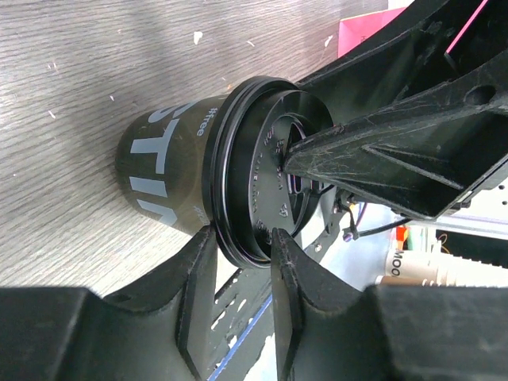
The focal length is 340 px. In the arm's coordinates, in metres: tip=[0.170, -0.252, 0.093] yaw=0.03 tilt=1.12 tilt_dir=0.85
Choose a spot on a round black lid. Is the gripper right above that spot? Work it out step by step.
Round black lid: pixel (259, 182)
Spot straight below the gripper: (159, 217)
Offset right in the picture ≈ -0.002 m
Offset up in the picture ≈ 0.023 m
Picture right, in the arm's axes = (cos(yaw), sin(yaw)) = (cos(0.03), sin(0.03)) = (1.000, 0.030)
Picture up, in the arm's axes = (-sin(yaw), cos(yaw)) = (-0.030, 1.000)
Move = offset right * picture right + offset up * picture up = -0.002 * (1.000, 0.030) + 0.023 * (-0.030, 1.000) = (-0.003, 0.023) m
Goal = tip + move = (0.170, -0.252) + (-0.003, 0.023) = (0.167, -0.229) m
Length of the move = sqrt((-0.003)^2 + 0.023^2) = 0.023 m
Lined up (within 0.02 m)? 0.023 >= 0.02, so no
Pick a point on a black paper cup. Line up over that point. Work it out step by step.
Black paper cup: pixel (156, 163)
Spot straight below the gripper: (159, 217)
Offset right in the picture ≈ -0.010 m
Offset up in the picture ≈ 0.029 m
Picture right, in the arm's axes = (cos(yaw), sin(yaw)) = (cos(0.03), sin(0.03)) = (1.000, 0.030)
Picture up, in the arm's axes = (-sin(yaw), cos(yaw)) = (-0.030, 1.000)
Move = offset right * picture right + offset up * picture up = -0.010 * (1.000, 0.030) + 0.029 * (-0.030, 1.000) = (-0.011, 0.029) m
Goal = tip + move = (0.170, -0.252) + (-0.011, 0.029) = (0.159, -0.223) m
Length of the move = sqrt((-0.011)^2 + 0.029^2) = 0.031 m
Already lined up (within 0.02 m)? 0.031 >= 0.02, so no
